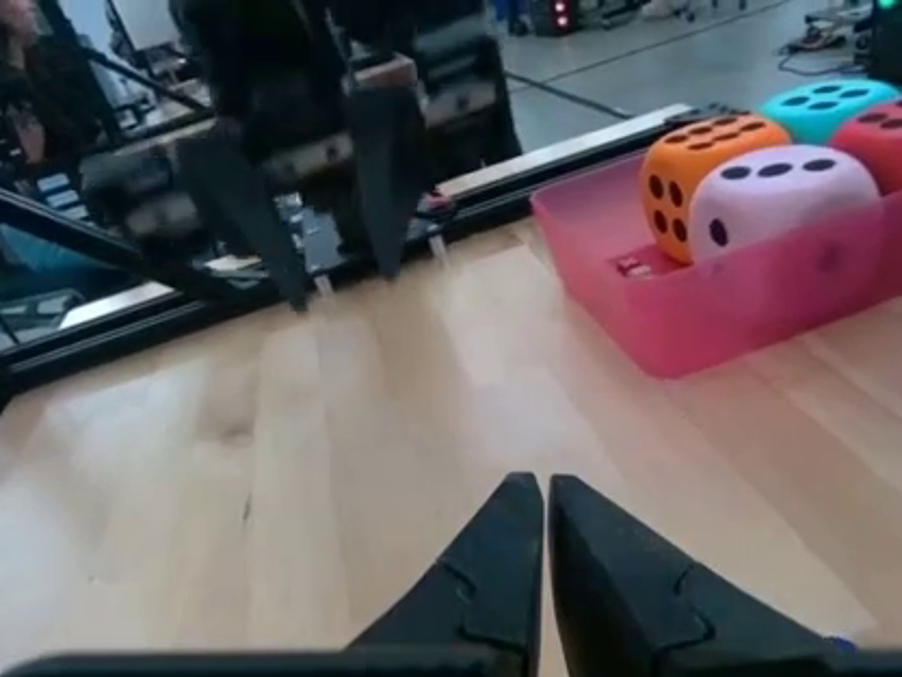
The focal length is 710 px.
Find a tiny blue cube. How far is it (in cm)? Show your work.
Location: (812, 109)
Edge pixels: (784, 124), (895, 87)
Span in the image = sqrt((895 - 784)^2 + (124 - 87)^2) = 117 px
Real span ≈ 7.6 cm
Depth = focal length * real span / span in the image = 710 * 7.6 / 117 = 46.1 cm
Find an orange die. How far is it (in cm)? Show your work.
Location: (686, 154)
Edge pixels: (652, 227), (745, 116)
Span in the image = sqrt((745 - 652)^2 + (227 - 116)^2) = 145 px
Real span ≈ 9.2 cm
Depth = focal length * real span / span in the image = 710 * 9.2 / 145 = 45.0 cm
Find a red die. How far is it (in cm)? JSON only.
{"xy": [872, 137], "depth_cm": 39.4}
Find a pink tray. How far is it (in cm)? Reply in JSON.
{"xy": [699, 312], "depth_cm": 37.1}
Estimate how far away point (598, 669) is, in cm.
7.8
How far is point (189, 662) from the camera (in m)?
0.035
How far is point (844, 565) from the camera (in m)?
0.266
